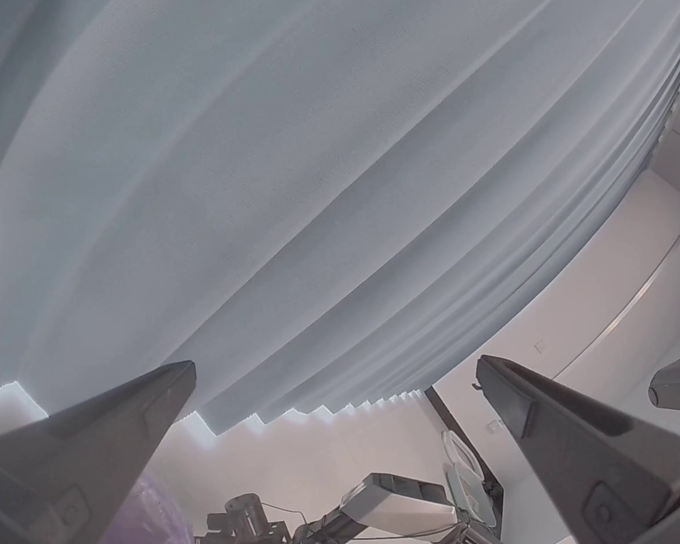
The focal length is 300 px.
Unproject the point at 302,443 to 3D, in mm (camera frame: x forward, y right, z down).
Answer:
(993, -124, 596)

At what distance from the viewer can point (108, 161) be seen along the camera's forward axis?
0.691ft

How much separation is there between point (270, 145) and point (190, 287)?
168 mm

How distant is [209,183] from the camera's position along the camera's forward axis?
0.870ft

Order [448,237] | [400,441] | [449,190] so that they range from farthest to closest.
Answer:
[400,441]
[448,237]
[449,190]

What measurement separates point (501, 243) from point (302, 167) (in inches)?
25.06

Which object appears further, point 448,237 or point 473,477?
point 473,477

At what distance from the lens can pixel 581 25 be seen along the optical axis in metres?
0.283

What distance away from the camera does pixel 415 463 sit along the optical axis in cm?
150.6

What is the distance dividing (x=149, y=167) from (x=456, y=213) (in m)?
0.494

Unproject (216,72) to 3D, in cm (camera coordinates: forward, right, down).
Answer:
(21.3, -10.9, -17.1)

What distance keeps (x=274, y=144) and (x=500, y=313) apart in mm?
1638

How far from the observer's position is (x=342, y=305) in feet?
2.005

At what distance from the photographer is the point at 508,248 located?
79.0cm

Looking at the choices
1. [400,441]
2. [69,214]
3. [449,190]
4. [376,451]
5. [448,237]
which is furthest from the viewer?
[400,441]

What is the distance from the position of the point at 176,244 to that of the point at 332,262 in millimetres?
204

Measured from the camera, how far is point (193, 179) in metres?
0.265

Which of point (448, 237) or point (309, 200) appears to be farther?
point (448, 237)

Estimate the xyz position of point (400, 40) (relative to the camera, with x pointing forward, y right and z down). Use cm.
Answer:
(21.2, 5.6, -19.9)

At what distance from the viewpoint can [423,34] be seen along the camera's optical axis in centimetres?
20.9

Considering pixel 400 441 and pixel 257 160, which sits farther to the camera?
pixel 400 441

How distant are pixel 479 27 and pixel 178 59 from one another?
0.263 m

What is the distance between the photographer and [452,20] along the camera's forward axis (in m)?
0.203
